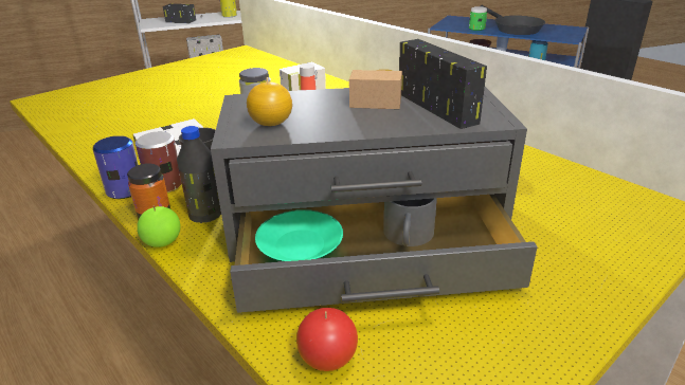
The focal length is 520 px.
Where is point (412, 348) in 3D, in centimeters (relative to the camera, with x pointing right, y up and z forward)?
(9.4, -21.0, 70.0)

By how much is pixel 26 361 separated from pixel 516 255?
1.813 m

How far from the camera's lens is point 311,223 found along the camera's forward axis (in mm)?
902

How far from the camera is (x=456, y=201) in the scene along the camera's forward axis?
0.951 metres

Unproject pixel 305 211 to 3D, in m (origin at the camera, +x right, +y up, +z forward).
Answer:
(-0.065, -0.032, 0.912)

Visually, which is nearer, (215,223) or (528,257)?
(528,257)

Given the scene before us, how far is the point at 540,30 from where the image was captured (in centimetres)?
258.3

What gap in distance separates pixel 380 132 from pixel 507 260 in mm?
263

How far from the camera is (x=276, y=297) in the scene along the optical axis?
73.1cm

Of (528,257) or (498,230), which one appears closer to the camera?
(528,257)

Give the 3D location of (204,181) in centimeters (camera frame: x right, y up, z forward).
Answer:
(-24.6, 2.0, 92.4)

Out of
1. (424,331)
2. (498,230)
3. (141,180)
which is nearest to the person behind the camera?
(424,331)

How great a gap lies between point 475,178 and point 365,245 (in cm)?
20.9

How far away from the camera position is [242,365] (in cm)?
70.8

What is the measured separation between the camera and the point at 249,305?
73.3 cm

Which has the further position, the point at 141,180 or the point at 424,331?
the point at 141,180

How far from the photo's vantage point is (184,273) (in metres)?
0.842

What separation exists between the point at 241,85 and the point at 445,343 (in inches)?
31.93

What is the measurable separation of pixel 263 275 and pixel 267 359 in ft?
0.359

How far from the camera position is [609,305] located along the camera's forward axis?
0.762m

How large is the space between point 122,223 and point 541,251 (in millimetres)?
753

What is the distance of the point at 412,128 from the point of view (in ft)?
2.630

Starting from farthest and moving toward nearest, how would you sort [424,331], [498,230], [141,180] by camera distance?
1. [141,180]
2. [498,230]
3. [424,331]
